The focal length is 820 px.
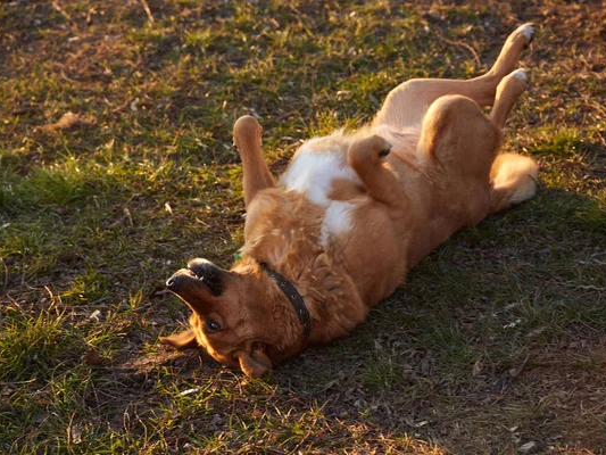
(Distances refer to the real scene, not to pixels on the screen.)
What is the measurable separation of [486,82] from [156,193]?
2.62 meters

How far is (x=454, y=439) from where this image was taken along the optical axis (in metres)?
3.85

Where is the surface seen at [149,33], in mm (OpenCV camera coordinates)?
(-1498, -1893, 7998)

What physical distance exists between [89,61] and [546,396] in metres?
5.59

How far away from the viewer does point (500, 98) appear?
567cm

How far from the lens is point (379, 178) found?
478 centimetres

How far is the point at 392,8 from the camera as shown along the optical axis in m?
8.00

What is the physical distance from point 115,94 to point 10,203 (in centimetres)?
174

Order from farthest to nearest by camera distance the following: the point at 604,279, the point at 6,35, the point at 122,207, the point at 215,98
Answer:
the point at 6,35
the point at 215,98
the point at 122,207
the point at 604,279

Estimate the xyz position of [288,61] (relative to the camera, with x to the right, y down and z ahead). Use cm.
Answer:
(-13, -151, 745)

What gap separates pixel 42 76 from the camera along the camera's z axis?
7661 mm

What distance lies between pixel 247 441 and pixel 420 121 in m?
2.84

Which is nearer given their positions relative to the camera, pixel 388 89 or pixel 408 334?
pixel 408 334

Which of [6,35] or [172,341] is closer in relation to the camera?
[172,341]

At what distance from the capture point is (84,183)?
20.1 ft

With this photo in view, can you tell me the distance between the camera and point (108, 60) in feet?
25.7

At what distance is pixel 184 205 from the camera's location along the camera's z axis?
19.7 feet

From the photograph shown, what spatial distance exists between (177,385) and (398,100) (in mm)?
2787

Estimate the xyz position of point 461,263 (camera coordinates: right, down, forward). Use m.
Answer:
(1.01, 0.23, 5.20)

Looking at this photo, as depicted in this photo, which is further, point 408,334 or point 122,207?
point 122,207

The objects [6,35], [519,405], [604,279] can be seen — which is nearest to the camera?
[519,405]

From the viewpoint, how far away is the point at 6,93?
294 inches

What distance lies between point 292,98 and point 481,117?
2211 millimetres
